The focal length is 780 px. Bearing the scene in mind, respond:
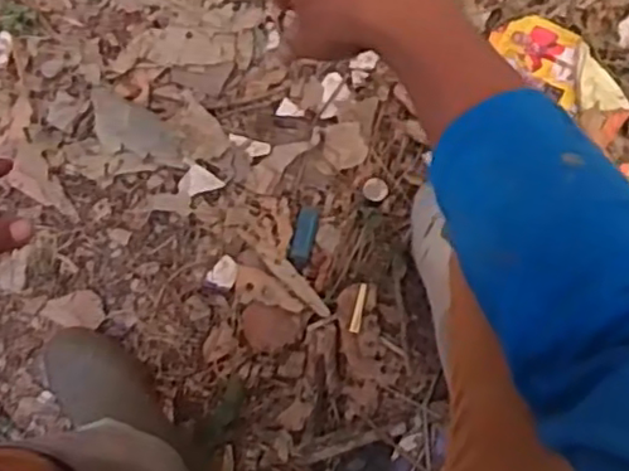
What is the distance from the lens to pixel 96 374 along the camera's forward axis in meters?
0.892

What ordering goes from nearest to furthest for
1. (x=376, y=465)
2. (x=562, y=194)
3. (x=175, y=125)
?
1. (x=562, y=194)
2. (x=376, y=465)
3. (x=175, y=125)

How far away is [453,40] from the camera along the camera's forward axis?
1.345ft

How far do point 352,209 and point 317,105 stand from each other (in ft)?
0.450

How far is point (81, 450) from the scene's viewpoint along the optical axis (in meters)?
0.646

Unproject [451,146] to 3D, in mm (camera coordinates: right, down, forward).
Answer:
(69, -45, 393)

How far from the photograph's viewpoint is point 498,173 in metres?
0.373

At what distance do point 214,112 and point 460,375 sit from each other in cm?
58.3

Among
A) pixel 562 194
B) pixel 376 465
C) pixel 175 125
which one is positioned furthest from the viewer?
pixel 175 125

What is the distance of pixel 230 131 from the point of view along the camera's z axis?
0.960 metres

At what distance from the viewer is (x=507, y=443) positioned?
461mm

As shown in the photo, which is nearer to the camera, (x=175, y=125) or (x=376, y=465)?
(x=376, y=465)

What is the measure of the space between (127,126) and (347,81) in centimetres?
27.7

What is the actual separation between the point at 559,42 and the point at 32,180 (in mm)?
657

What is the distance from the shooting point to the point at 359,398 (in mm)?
887

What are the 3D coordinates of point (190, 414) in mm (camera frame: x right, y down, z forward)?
(-146, 212, 922)

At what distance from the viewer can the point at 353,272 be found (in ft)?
3.007

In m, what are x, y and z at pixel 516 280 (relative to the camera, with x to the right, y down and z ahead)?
(0.093, 0.021, 0.364)

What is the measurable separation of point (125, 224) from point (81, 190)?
0.070 m

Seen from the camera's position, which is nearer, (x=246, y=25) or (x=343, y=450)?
(x=343, y=450)

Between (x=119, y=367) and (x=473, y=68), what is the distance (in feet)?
2.013

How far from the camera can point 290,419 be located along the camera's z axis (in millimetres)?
898

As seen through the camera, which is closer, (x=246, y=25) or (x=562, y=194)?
(x=562, y=194)
